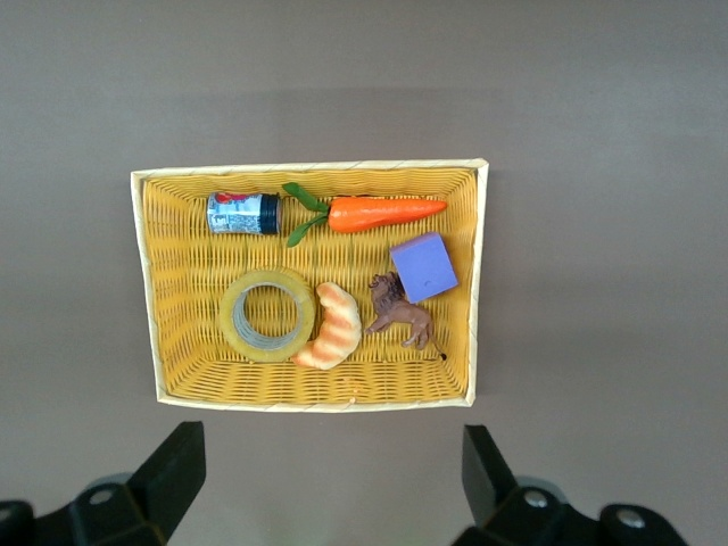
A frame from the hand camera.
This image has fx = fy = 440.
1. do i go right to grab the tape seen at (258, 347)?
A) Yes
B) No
B
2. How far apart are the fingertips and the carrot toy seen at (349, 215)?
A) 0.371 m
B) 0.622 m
A
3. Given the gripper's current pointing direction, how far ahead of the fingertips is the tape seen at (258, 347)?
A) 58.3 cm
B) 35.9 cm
B
